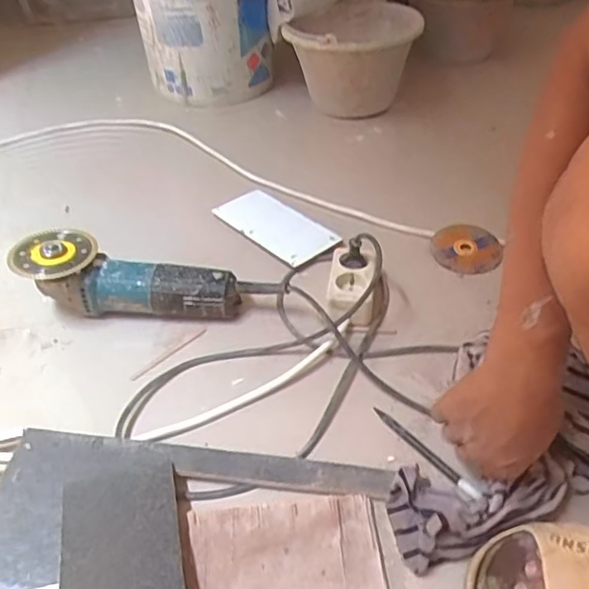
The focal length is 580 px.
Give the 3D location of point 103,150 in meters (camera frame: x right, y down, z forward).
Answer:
(-0.346, -0.262, 1.060)

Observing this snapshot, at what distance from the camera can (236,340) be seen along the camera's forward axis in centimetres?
70.0

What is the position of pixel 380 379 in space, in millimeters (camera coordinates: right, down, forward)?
(97, 95, 654)

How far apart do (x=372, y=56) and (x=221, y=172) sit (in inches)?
14.03

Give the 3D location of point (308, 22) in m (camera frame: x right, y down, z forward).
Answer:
(0.029, -0.568, 1.221)

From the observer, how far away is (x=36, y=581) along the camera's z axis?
0.474m

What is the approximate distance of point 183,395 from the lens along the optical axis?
0.640m

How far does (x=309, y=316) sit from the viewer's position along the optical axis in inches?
29.42

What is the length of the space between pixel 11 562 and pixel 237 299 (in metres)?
0.358

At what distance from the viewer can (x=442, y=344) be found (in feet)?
2.250

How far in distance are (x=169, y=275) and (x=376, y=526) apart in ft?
1.221

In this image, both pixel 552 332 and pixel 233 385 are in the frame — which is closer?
pixel 552 332

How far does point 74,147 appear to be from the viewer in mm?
1026

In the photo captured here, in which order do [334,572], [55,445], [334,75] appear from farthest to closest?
[334,75], [55,445], [334,572]

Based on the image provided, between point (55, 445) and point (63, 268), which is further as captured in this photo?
point (63, 268)

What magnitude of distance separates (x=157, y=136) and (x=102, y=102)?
306 millimetres

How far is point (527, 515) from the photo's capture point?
1.635ft

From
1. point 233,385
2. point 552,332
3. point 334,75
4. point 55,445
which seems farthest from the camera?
point 334,75

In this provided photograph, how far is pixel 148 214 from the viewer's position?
109.9 cm

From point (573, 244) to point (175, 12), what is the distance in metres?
1.034

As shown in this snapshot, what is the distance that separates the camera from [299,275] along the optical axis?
79.0 centimetres

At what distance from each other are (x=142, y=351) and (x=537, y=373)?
467 mm

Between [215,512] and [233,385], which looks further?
[233,385]
